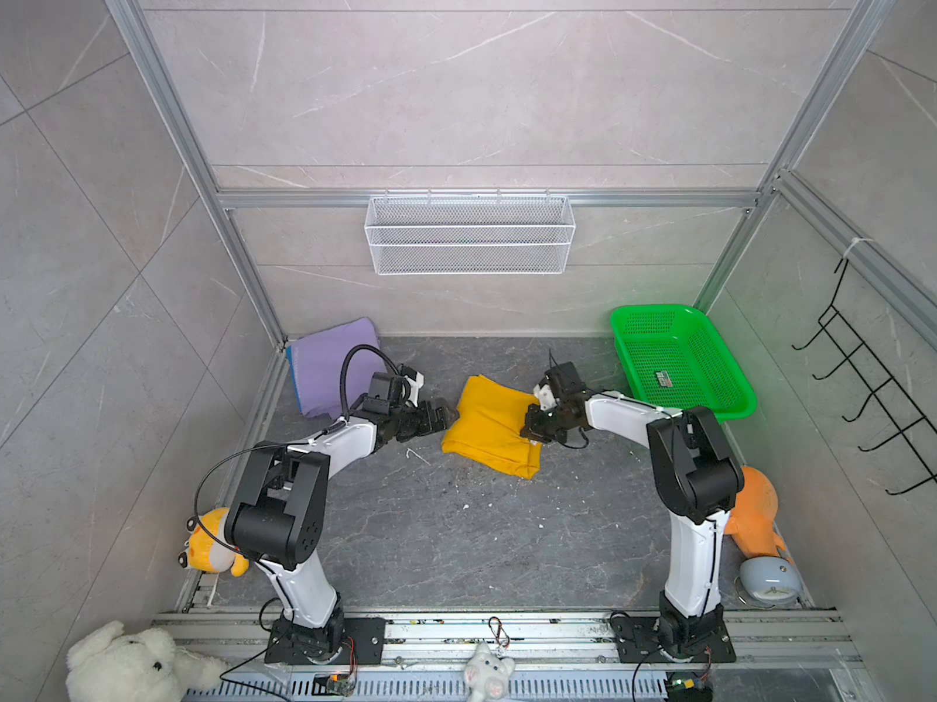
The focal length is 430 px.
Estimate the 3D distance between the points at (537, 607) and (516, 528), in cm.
14.8
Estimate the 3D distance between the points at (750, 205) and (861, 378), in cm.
44.7
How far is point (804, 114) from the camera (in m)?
0.812
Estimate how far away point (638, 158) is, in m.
0.885
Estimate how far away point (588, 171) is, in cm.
90.8
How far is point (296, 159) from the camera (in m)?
0.884
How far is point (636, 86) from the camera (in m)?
0.786
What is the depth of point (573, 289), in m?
1.142
